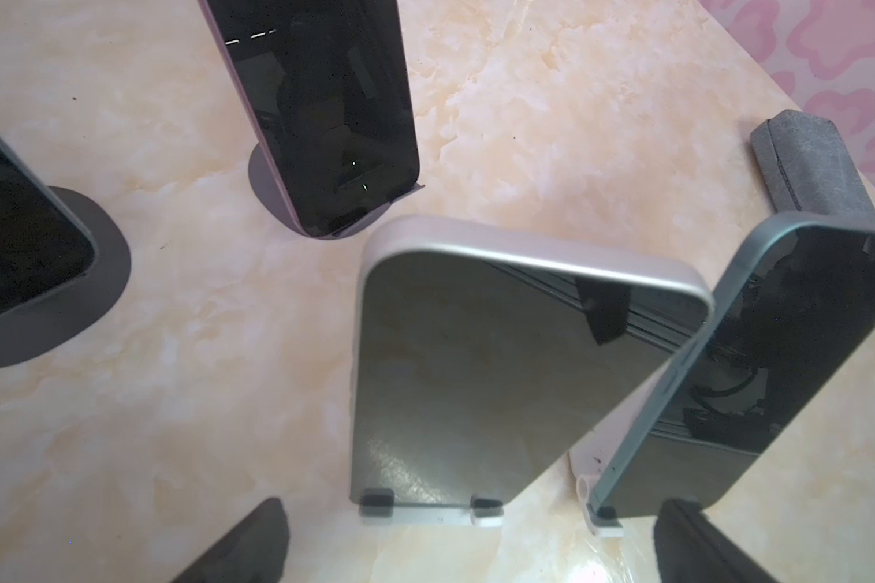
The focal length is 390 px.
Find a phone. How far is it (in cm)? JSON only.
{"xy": [818, 275], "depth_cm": 11.9}
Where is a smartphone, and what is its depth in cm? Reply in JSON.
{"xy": [302, 15], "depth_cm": 13.8}
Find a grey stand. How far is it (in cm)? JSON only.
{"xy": [36, 327], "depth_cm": 17.4}
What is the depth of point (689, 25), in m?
0.405
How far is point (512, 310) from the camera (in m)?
0.074
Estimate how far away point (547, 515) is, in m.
0.200
